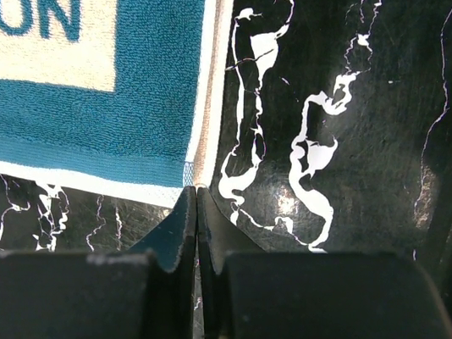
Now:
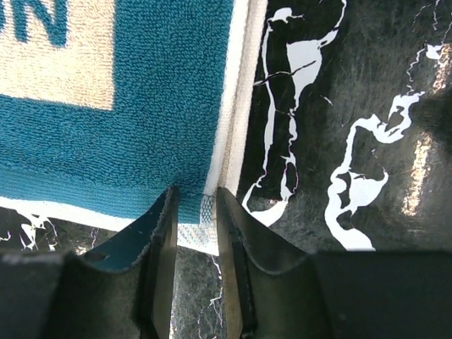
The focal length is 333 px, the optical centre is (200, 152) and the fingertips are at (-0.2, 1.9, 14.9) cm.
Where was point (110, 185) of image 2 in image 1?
[111, 153]
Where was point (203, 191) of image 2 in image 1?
[185, 159]
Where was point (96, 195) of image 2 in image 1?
[100, 162]
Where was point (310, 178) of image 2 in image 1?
[275, 146]
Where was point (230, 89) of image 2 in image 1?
[205, 72]
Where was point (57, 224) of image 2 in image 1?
[69, 193]
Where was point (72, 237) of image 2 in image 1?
[81, 205]
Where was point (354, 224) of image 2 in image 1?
[313, 185]
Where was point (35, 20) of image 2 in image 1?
[56, 21]
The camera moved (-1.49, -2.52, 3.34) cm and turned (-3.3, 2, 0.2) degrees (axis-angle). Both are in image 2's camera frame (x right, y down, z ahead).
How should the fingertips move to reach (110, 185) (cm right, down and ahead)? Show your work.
Same point in image 1: (111, 153)
Lens distortion: small
Without the rotation = (111, 153) rotated by (3.3, -2, -0.2) degrees = (98, 134)
Parallax in y = 134 - 185 = -51 px
Pixels from centre = 134 - 152 = -18 px
Depth = (focal length * move down - pixels from centre * move ahead) / parallax = (333 * (-2.52) - (-18) * 3.34) / (-51) = (-839.16 - (-60.12)) / (-51) = -779.04 / (-51) = 15.3 cm
Right of the camera = (x - centre x) * depth / focal length = (110 - 200) * 15.3 / 333 = -4.1 cm
Down from the camera = (y - centre y) * depth / focal length = (185 - 152) * 15.3 / 333 = 1.5 cm
From the fingertips = (right, down, depth) - fingertips = (-4.1, 1.5, 15.3) - (-0.2, 1.9, 14.9) = (-3.9, -0.4, 0.4) cm
Is that point where the fingertips would close? maybe
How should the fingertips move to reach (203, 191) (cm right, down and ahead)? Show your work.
Same point in image 1: (185, 159)
Lens distortion: small
Without the rotation = (185, 159) rotated by (3.3, -2, -0.2) degrees = (173, 140)
Parallax in y = 140 - 191 = -51 px
Pixels from centre = 140 - 152 = -12 px
Depth = (focal length * move down - pixels from centre * move ahead) / parallax = (333 * (-2.52) - (-12) * 3.34) / (-51) = (-839.16 - (-40.08)) / (-51) = -799.08 / (-51) = 15.7 cm
Right of the camera = (x - centre x) * depth / focal length = (203 - 200) * 15.7 / 333 = 0.1 cm
Down from the camera = (y - centre y) * depth / focal length = (191 - 152) * 15.7 / 333 = 1.8 cm
From the fingertips = (right, down, depth) - fingertips = (0.1, 1.8, 15.7) - (-0.2, 1.9, 14.9) = (0.3, -0.1, 0.8) cm
Is that point where the fingertips would close? maybe
